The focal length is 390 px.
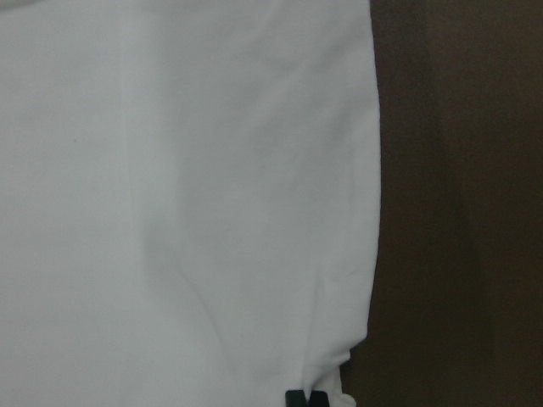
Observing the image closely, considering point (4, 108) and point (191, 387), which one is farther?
point (4, 108)

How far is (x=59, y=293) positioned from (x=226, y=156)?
4.81 inches

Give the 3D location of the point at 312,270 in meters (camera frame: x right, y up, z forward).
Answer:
(0.018, -0.031, 0.180)

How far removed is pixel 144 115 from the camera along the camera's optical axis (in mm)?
201

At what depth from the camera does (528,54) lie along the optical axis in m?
0.167

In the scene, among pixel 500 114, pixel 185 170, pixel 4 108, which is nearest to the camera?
pixel 500 114

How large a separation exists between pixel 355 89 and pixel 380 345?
119 mm

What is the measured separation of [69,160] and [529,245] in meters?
0.229

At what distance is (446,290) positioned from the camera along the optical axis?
0.580 feet

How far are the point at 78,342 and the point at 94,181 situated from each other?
90 millimetres

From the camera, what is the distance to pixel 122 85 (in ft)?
0.670

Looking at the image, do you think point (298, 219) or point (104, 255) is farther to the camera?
point (104, 255)

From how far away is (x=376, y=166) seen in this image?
0.177 m

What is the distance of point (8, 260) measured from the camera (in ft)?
0.731

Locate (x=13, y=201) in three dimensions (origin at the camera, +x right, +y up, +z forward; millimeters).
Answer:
(-146, 0, 221)

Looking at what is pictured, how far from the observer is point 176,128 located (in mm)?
196

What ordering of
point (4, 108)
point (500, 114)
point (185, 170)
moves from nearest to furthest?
1. point (500, 114)
2. point (185, 170)
3. point (4, 108)

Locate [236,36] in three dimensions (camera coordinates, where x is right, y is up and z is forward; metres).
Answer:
(-0.017, 0.080, 0.188)

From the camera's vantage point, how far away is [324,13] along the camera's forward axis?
178mm

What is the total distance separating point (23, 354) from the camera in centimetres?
22.1

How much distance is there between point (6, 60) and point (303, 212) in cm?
18.9

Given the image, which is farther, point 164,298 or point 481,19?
point 164,298
